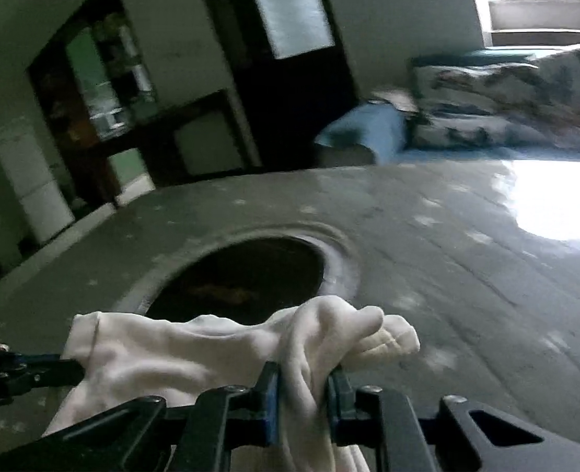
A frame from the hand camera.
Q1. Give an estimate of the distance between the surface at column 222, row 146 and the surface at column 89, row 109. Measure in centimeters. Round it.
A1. ~252cm

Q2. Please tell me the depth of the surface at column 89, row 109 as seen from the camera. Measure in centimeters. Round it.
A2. ~418cm

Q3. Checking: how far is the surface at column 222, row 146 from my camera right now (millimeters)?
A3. ~2882mm

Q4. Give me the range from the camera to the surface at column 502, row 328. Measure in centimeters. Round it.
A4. ~26cm

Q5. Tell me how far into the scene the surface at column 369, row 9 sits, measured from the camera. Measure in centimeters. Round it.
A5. ~182cm

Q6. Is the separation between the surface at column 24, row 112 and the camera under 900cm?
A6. yes

